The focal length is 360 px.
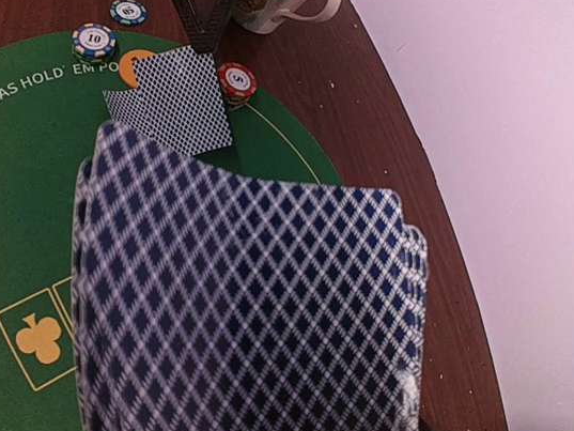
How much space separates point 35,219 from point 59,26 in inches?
7.49

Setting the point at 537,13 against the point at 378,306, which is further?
the point at 537,13

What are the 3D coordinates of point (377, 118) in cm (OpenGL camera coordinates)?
(13.3, 14.4, -51.1)

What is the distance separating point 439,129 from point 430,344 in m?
0.34

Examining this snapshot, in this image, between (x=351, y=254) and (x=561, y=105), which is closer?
(x=351, y=254)

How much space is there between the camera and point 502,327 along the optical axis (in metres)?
0.49

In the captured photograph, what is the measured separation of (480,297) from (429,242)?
0.502 feet

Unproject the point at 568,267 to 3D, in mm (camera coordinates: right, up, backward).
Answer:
(402, -74, -407)

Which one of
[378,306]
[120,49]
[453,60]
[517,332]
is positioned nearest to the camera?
[378,306]

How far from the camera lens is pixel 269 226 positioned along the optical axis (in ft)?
0.20

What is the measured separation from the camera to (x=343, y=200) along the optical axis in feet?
0.23

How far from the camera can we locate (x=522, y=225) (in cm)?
46.0

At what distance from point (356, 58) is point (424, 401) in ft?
1.67

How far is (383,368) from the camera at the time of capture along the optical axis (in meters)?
0.06

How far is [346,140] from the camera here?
44.3cm

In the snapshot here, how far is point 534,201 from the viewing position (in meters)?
0.44

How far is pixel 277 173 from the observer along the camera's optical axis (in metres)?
0.35

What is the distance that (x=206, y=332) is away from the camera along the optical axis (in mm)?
51

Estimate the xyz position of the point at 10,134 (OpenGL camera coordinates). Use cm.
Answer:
(-20.8, 6.1, -21.3)

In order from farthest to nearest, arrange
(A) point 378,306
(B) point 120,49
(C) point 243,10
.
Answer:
(C) point 243,10, (B) point 120,49, (A) point 378,306

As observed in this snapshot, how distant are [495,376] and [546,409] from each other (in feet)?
0.37

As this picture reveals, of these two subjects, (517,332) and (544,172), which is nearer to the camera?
(544,172)

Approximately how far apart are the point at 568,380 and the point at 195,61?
0.65 metres
